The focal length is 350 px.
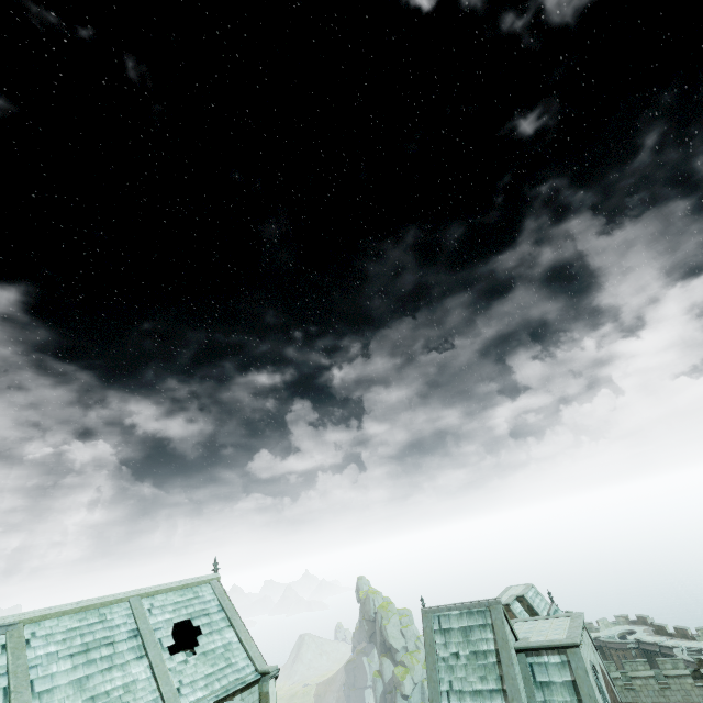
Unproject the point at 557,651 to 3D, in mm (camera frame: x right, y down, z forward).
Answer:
(11865, 17307, 20250)

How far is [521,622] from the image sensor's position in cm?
2584

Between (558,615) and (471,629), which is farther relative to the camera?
(558,615)

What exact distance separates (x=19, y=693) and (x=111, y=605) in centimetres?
572

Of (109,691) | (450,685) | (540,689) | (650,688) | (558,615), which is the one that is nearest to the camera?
(109,691)

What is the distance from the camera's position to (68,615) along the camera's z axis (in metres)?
19.4

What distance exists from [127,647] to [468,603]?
802 inches

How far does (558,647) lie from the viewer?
20.2 m

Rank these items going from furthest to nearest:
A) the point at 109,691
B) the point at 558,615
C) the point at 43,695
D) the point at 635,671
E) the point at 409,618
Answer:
1. the point at 409,618
2. the point at 635,671
3. the point at 558,615
4. the point at 109,691
5. the point at 43,695

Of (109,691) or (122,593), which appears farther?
(122,593)

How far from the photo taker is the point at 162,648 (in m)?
20.4

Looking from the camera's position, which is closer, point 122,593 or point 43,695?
point 43,695

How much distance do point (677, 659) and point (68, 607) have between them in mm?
52403

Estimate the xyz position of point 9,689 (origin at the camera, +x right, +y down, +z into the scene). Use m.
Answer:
(-15.00, 14.81, 15.41)

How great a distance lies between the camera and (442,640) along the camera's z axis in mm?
22750

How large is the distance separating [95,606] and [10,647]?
13.2ft

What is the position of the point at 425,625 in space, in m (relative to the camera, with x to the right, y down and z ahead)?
(5.01, 18.53, 23.77)

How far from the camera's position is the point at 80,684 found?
17.0 metres

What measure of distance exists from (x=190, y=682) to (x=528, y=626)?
71.7ft

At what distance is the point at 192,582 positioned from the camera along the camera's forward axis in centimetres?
2542

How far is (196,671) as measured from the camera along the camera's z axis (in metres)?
20.2

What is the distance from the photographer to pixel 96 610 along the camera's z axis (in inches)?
804

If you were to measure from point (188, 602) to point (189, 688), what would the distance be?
5.45 meters
